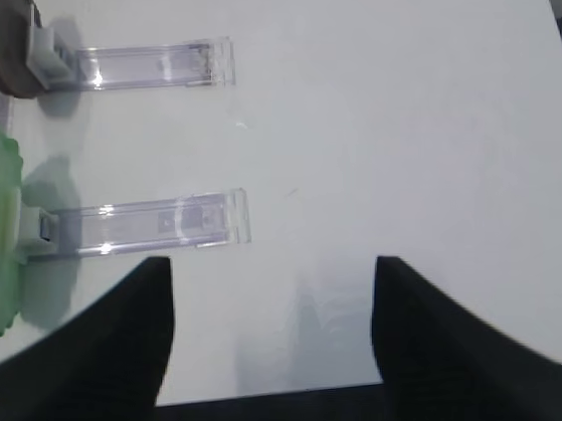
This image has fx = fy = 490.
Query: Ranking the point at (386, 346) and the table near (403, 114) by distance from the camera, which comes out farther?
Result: The table near (403, 114).
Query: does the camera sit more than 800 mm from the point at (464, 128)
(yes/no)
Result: No.
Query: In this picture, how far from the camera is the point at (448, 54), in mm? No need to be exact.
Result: About 395 mm.
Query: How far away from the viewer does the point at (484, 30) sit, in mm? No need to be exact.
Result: About 403 mm.
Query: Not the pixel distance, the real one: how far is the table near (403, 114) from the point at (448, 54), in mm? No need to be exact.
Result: About 68 mm.
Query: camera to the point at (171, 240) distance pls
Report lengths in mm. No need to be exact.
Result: About 339 mm.
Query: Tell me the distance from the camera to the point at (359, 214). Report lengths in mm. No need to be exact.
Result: About 354 mm.
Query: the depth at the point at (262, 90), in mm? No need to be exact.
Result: About 375 mm.
